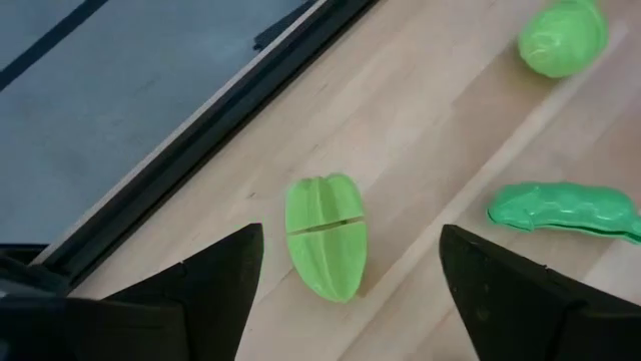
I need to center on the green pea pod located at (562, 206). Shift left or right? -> right
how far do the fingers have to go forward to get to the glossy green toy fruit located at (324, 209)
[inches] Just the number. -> 2.9
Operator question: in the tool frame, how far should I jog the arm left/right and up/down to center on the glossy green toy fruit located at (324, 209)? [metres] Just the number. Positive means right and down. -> -0.010, 0.022
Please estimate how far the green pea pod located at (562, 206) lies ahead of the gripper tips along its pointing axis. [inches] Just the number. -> 3.2
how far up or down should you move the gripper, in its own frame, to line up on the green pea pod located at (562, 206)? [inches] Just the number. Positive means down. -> 0.9
